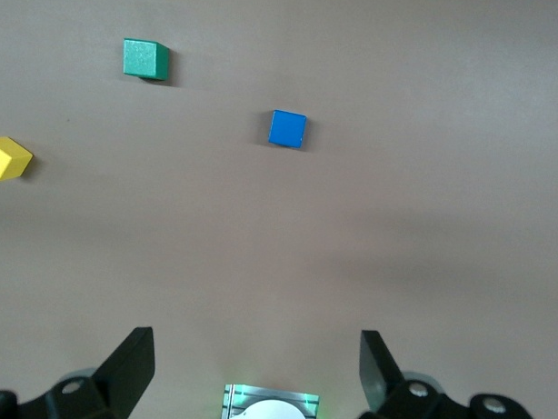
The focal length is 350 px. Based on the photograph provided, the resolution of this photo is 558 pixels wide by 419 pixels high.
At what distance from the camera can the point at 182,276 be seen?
659 millimetres

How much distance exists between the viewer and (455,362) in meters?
0.695

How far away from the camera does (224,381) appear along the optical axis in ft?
2.363

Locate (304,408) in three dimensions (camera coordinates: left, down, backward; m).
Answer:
(-0.054, 0.419, -0.734)

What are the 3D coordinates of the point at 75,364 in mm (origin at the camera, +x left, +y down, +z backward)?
(415, 316, -718)

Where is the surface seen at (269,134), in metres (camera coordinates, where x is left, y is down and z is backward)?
(0.015, -0.115, -0.542)

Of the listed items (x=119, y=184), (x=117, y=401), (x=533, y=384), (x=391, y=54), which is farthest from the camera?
(x=533, y=384)

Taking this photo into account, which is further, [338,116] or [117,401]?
[338,116]

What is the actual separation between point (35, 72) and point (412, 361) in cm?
85.4

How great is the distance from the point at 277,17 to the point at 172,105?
217 millimetres

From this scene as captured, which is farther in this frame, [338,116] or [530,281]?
[530,281]

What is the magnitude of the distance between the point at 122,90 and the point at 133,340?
1.768 feet

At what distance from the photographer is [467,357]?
691 mm

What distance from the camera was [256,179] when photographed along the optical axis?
0.607 m

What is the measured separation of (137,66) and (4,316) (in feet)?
1.847

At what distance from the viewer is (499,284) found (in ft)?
2.127

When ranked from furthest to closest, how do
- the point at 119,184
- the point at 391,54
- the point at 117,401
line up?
the point at 119,184, the point at 391,54, the point at 117,401

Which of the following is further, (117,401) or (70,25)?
(70,25)

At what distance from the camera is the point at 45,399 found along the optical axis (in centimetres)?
10.3

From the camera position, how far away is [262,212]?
2.042ft

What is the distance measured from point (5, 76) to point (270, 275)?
1.806 feet

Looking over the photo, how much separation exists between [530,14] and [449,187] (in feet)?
0.937

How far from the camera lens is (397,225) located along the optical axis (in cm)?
62.3
